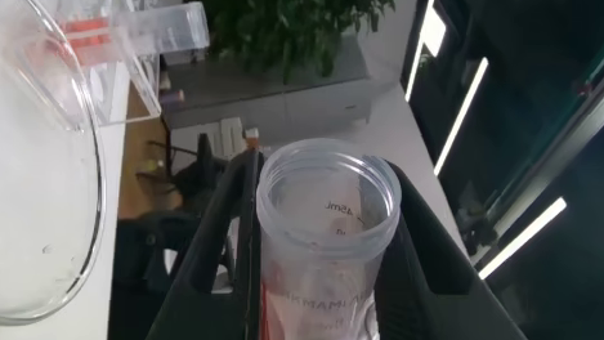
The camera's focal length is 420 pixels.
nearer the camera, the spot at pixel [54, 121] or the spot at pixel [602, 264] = spot at pixel [54, 121]
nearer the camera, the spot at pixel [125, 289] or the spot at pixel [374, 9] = spot at pixel [125, 289]
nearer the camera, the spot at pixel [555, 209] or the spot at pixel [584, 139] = spot at pixel [584, 139]
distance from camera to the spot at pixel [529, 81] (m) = 3.82
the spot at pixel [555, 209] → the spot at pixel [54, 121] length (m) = 4.57
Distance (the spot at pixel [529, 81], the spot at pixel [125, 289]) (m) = 3.96
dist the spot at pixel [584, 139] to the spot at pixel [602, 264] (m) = 1.17
